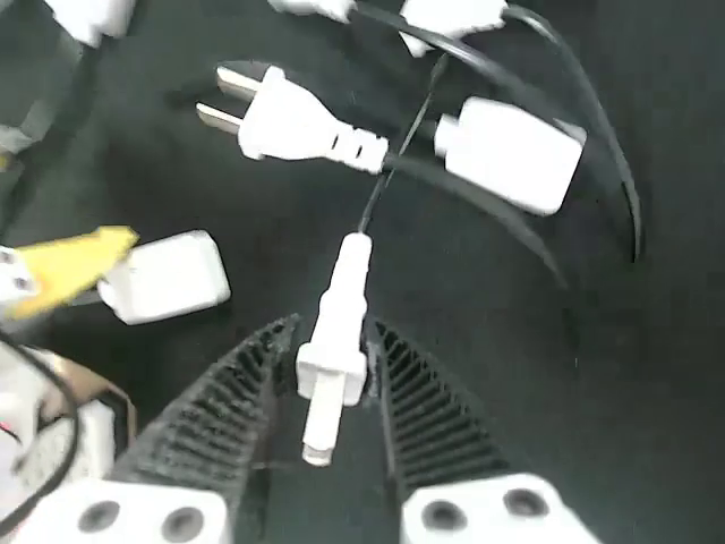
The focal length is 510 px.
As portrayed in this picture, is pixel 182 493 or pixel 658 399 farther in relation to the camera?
pixel 658 399

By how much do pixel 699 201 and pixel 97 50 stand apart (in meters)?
0.28

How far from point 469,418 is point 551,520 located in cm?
2.3

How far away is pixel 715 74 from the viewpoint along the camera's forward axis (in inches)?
8.30

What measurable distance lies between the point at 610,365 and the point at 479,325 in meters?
0.06

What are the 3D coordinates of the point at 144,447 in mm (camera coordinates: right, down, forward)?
(-36, 31, 87)

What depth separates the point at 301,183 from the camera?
0.24 meters

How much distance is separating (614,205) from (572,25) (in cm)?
7.7

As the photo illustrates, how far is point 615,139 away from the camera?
0.718ft

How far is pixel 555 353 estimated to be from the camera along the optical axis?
232 mm

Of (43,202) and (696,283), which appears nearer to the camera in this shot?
(696,283)

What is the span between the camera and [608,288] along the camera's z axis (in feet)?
0.74

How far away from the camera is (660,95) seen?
214 millimetres

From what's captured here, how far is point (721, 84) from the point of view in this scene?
0.693ft

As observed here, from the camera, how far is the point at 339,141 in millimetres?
201

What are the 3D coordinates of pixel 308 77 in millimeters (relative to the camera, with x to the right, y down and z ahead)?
(-21, -83, 230)
